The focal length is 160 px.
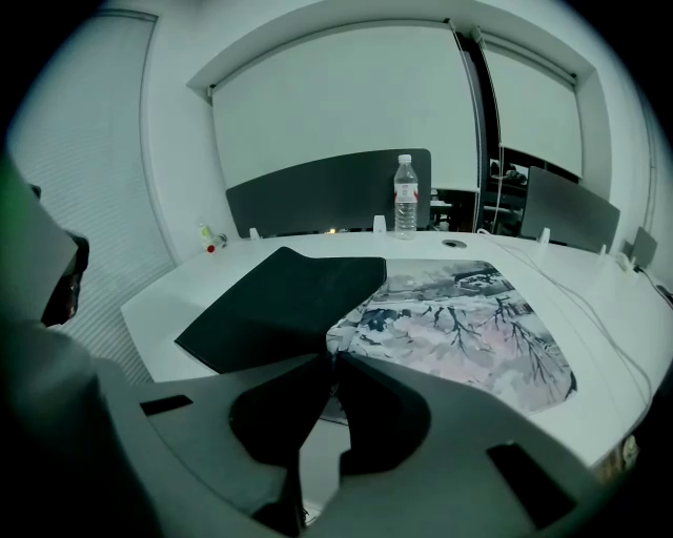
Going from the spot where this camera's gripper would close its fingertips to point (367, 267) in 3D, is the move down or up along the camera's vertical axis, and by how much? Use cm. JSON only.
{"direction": "up", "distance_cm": 6.2}

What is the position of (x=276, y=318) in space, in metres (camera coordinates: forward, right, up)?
(0.204, -0.080, -0.063)

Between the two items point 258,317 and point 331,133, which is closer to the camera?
point 258,317

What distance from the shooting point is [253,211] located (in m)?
0.608

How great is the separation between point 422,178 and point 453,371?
479 mm

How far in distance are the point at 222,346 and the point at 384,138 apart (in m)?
0.773

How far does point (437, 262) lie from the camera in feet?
0.966

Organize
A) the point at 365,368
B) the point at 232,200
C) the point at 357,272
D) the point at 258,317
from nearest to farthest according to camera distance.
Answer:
the point at 365,368
the point at 258,317
the point at 357,272
the point at 232,200

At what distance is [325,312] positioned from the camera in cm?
20.5

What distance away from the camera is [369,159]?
0.406 meters

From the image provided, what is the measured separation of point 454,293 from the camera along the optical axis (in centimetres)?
20.8

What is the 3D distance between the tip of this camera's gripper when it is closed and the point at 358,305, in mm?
111

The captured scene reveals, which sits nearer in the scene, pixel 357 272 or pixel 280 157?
pixel 357 272

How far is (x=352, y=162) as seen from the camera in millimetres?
424

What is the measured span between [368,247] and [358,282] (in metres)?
0.182

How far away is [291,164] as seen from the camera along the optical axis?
63.4 cm

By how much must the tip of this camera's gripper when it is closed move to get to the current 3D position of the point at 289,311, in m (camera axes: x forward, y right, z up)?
(0.109, -0.056, -0.002)

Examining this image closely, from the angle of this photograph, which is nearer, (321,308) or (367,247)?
(321,308)

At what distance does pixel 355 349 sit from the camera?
0.159m

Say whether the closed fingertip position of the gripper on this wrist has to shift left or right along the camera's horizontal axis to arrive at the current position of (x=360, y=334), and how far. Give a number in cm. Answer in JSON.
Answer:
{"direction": "right", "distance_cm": 3.6}

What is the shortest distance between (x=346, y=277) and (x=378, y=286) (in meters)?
0.054

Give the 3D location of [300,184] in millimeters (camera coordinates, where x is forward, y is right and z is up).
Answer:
(501, -120, 304)

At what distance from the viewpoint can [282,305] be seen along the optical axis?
228 millimetres

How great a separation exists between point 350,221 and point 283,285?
0.347 m

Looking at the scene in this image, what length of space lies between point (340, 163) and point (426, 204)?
0.291 m

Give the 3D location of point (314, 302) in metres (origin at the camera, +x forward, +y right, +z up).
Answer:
(0.226, -0.029, -0.043)

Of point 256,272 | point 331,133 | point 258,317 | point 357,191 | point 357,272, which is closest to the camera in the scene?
point 258,317
